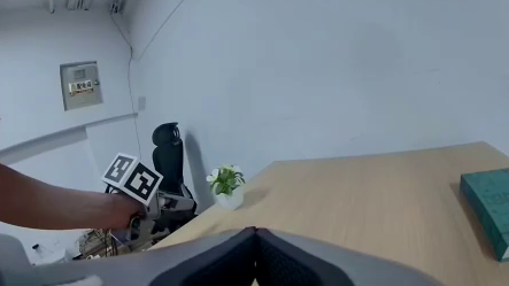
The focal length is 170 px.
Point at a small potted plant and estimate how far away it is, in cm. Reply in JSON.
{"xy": [226, 179], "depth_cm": 52.6}
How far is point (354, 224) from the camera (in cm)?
32.4
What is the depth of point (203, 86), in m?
1.193
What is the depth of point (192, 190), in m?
1.737
